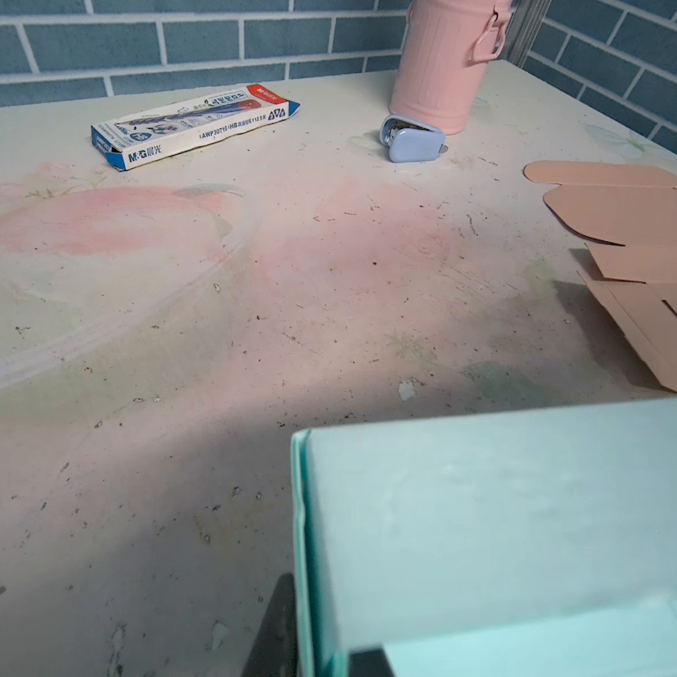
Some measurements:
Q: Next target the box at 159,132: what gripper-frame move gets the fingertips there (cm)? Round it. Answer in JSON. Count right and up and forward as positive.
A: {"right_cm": -13, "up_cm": 11, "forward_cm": 32}
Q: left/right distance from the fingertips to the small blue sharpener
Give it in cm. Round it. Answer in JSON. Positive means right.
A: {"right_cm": 10}
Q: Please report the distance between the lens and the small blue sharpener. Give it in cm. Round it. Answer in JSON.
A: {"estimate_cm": 37}
